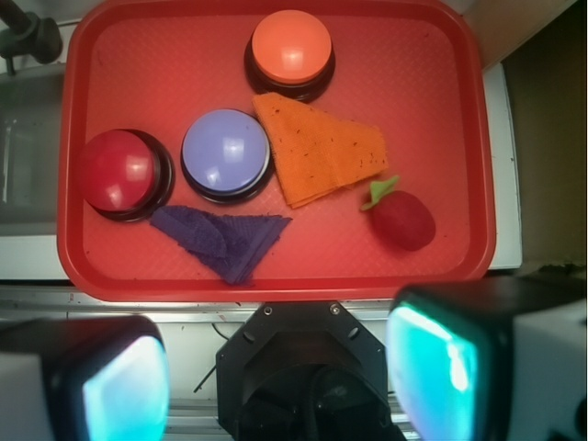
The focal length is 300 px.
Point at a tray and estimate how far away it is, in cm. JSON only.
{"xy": [152, 64], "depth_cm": 30.5}
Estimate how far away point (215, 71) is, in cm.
30.5
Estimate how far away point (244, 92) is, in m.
0.30
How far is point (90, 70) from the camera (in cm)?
30.5
